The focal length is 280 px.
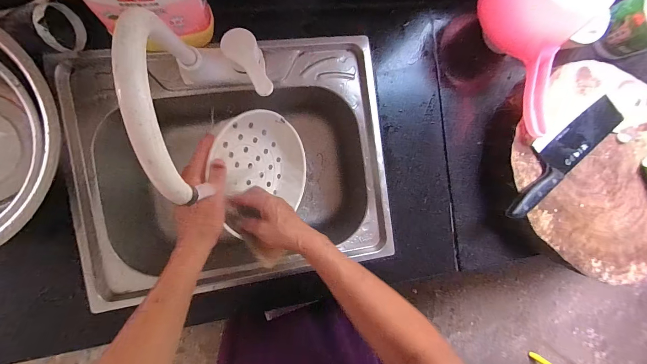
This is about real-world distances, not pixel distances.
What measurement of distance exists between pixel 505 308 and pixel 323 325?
1255 millimetres

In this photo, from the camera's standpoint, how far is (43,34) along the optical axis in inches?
14.80

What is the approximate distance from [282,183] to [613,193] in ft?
2.04

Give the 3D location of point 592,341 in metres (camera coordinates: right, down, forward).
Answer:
(1.358, 0.808, 1.403)

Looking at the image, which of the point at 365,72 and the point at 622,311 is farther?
the point at 622,311

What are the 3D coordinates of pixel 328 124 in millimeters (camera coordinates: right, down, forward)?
(12, -135, 646)

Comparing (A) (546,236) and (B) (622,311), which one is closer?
(A) (546,236)

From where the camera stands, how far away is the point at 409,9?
51.9 centimetres

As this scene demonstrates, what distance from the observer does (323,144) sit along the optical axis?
0.69 metres

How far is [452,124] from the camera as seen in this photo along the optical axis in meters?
0.55

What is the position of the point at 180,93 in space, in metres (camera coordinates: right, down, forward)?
(-0.246, -0.152, 0.476)

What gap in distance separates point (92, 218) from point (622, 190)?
93.0 cm

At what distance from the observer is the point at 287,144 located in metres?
0.57

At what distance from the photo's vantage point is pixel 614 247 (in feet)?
1.71

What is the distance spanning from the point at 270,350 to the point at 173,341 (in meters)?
0.26

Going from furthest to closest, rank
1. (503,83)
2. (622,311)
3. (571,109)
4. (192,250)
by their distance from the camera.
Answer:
(622,311) → (503,83) → (571,109) → (192,250)

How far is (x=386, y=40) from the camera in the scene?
534mm

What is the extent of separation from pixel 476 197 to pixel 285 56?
1.499 feet

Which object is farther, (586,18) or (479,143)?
(479,143)

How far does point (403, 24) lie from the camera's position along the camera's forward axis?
53.4 cm

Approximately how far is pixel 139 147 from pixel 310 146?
0.49 metres

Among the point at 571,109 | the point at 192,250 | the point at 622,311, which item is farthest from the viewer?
the point at 622,311

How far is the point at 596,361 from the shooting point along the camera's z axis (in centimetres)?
141.6
